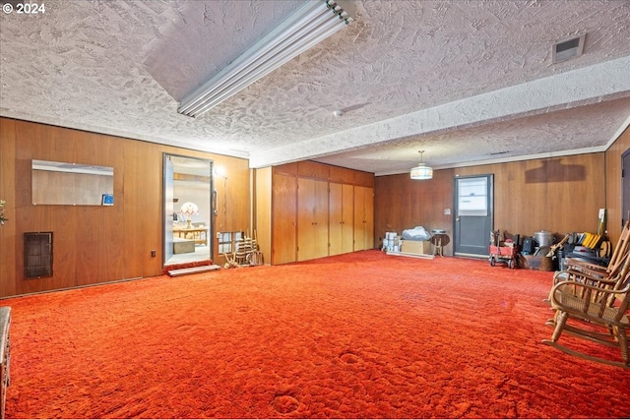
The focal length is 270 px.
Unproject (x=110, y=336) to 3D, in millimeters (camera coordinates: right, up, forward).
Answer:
(-1987, -1236, 2602)

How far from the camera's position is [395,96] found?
10.1ft

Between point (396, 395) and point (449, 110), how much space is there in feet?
10.0

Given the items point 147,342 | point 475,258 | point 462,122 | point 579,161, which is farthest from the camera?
point 475,258

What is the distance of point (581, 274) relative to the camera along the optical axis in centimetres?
248

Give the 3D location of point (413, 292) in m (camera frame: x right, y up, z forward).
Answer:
(1.49, -1.25, 4.04)

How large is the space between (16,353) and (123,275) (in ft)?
8.31

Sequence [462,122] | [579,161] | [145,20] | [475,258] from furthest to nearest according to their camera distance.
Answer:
1. [475,258]
2. [579,161]
3. [462,122]
4. [145,20]

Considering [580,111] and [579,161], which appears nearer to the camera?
[580,111]

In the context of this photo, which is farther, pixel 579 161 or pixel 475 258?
pixel 475 258

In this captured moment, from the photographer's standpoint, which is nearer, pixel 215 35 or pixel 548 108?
pixel 215 35

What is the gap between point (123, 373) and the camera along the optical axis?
2027mm

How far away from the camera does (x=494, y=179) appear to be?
6.95 meters

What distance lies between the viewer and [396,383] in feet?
6.26

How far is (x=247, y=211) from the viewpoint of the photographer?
647 cm

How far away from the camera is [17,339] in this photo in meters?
2.53

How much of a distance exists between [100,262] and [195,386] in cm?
378

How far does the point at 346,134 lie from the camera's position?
4.43m

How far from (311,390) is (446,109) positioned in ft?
10.8

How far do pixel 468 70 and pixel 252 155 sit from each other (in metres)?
4.84

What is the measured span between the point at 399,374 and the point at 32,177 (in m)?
5.38

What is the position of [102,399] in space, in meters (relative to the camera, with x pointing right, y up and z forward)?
(-1.39, -1.25, 1.75)

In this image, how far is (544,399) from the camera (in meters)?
1.76
